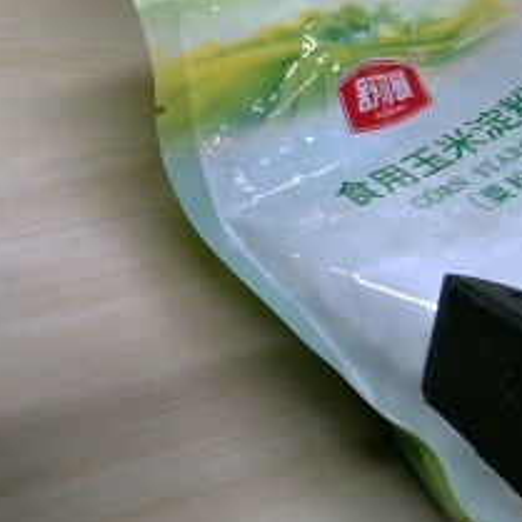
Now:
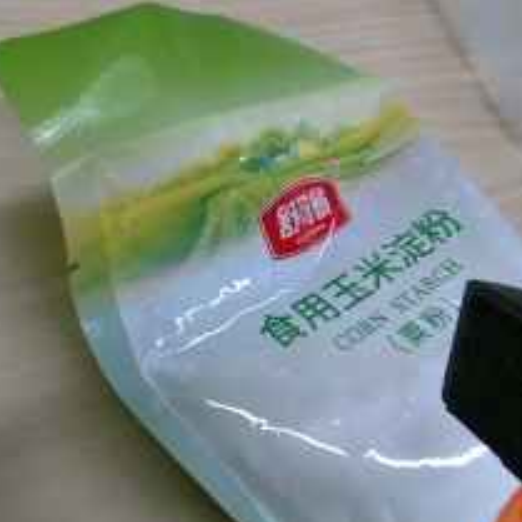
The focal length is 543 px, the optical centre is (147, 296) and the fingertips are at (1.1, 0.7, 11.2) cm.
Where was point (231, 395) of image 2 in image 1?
[308, 242]
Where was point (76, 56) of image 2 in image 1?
out of view
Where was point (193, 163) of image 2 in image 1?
[274, 25]
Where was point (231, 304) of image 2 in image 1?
[309, 167]
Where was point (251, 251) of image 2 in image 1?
[328, 120]
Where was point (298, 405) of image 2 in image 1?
[373, 249]
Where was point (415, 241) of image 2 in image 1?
[502, 116]
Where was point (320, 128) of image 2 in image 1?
[403, 13]
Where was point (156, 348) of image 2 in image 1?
[234, 200]
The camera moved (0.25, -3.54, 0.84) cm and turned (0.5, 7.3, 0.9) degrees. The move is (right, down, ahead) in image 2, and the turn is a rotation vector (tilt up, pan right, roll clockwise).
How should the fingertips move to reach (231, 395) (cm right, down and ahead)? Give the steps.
Match in image 1: (308, 242)
Lens distortion: small
Corrected for the turn = (308, 242) rotated by (-0.5, -7.3, -0.9) degrees = (234, 246)
Parallax in y = 246 - 395 = -149 px
Pixels from centre = 246 - 296 = -50 px
Depth = (focal length * move down - pixels from centre * move ahead) / parallax = (543 * (-3.54) - (-50) * 0.84) / (-149) = (-1922.22 - (-42)) / (-149) = -1880.22 / (-149) = 12.6 cm
Right of the camera = (x - centre x) * depth / focal length = (231 - 147) * 12.6 / 543 = 1.9 cm
Down from the camera = (y - centre y) * depth / focal length = (395 - 296) * 12.6 / 543 = 2.3 cm
Offset = (right, down, depth) - fingertips = (1.9, 2.3, 12.6) - (1.1, 0.7, 11.2) = (0.8, 1.6, 1.4) cm
Is that point where the fingertips would close? no
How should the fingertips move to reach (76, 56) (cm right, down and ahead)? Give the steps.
Match in image 1: out of view, so can't triangulate
Estimated depth ≈ 13.3 cm
Right of the camera = (x - centre x) * depth / focal length = (76 - 147) * 13.3 / 543 = -1.7 cm
Down from the camera = (y - centre y) * depth / focal length = (56 - 296) * 13.3 / 543 = -5.9 cm
Offset = (right, down, depth) - fingertips = (-1.7, -5.9, 13.3) - (1.1, 0.7, 11.2) = (-2.8, -6.6, 2.1) cm
Is that point where the fingertips would close? no
